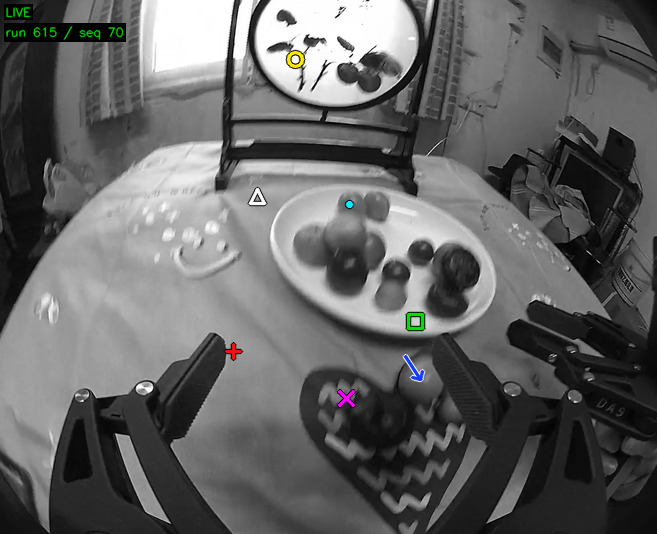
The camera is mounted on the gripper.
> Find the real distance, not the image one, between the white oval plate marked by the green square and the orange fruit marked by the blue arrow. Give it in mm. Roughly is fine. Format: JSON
{"value_mm": 71}
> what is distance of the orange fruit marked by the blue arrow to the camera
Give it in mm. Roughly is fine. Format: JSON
{"value_mm": 157}
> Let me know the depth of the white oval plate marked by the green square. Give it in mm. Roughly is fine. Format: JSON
{"value_mm": 220}
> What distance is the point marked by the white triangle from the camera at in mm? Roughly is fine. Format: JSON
{"value_mm": 353}
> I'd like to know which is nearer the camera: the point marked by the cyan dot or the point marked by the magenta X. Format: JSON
{"value": "point marked by the magenta X"}
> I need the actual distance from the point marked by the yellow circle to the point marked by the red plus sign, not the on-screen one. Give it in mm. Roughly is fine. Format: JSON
{"value_mm": 438}
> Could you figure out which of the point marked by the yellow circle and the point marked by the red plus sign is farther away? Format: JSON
{"value": "point marked by the yellow circle"}
